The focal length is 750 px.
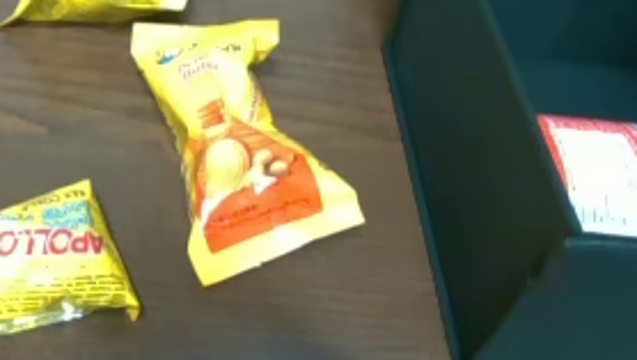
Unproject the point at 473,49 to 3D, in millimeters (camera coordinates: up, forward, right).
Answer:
(47, 282, 53)

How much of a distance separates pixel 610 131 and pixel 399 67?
0.397ft

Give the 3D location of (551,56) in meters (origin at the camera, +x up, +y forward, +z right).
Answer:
(0.063, 0.402, 0.113)

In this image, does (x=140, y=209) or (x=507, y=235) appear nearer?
(x=507, y=235)

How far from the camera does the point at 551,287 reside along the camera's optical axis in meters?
0.230

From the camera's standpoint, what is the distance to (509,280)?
23.9 cm

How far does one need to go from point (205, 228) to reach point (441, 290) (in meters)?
0.089

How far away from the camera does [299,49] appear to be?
0.375 metres

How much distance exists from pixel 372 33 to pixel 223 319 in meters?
0.195

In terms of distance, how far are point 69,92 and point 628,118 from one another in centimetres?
26.0

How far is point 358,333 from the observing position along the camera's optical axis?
26.9 centimetres

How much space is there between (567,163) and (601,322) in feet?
0.160

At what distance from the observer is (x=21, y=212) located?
239mm

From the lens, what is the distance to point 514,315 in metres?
0.240

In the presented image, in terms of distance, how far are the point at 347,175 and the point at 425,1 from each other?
8.6 cm

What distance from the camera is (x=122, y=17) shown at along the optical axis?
355 millimetres

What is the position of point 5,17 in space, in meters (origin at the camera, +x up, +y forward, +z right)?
(0.081, 0.348, -0.155)

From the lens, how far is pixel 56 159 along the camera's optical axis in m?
0.293

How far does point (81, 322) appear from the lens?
0.805 feet
